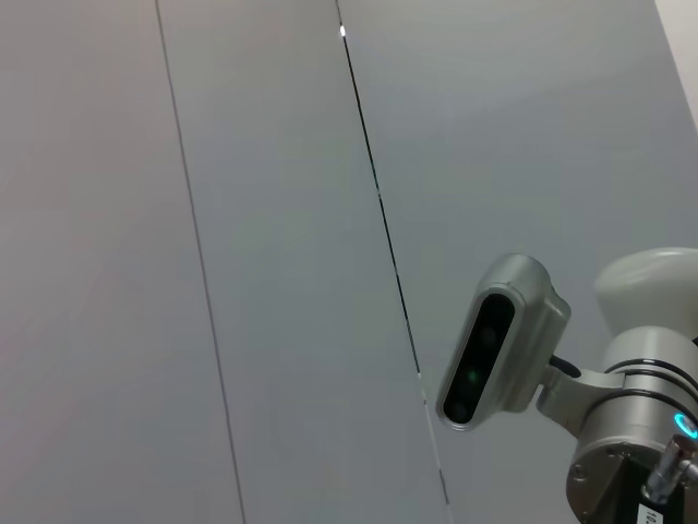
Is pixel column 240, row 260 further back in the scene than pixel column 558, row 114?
No
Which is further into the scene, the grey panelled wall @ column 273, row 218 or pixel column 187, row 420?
It would be the grey panelled wall @ column 273, row 218.
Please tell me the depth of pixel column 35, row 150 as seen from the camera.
That's 441 mm.
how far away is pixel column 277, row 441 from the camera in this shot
Depth: 600 mm.
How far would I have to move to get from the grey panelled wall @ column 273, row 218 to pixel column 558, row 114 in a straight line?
approx 390 mm
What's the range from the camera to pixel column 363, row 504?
Roughly 710 mm.
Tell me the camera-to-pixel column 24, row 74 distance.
Looks like 448 mm.
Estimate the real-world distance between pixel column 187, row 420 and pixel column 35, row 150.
220 mm or so.
